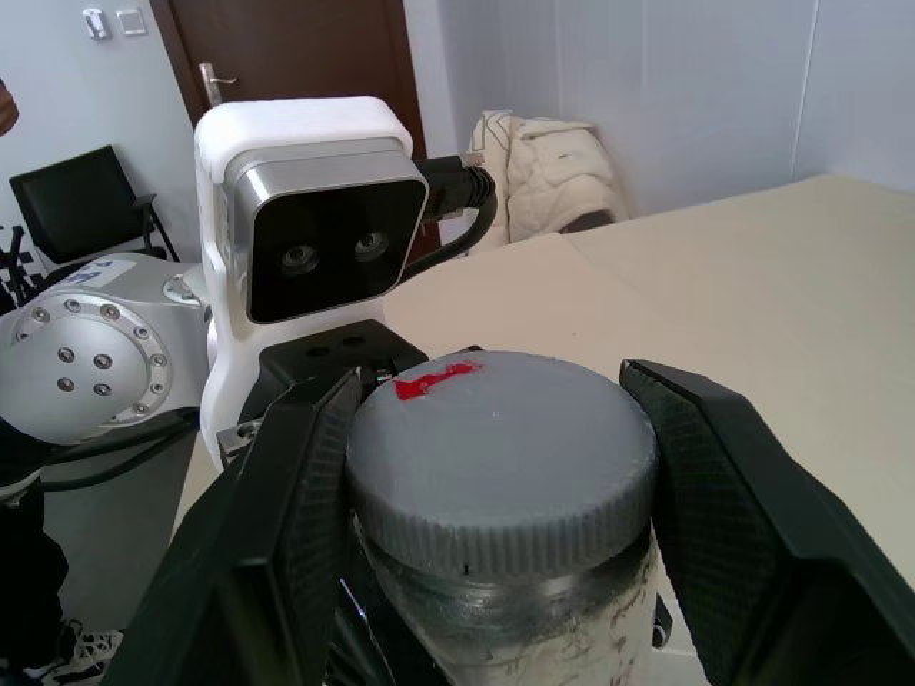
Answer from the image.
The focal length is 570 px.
Can you estimate how wide the lid actually is, in millimeters? A rough figure will do. 43 mm
Depth of the lid from the viewer, in millimeters? A rough figure will do. 78 mm
